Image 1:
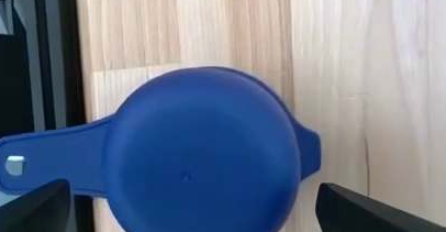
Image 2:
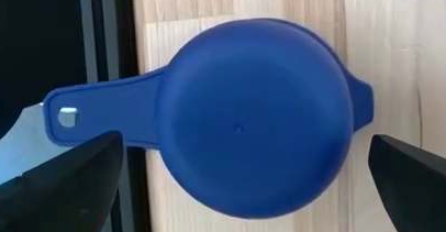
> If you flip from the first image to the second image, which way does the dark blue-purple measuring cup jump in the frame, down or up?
up
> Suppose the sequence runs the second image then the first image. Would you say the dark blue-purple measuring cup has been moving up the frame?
no
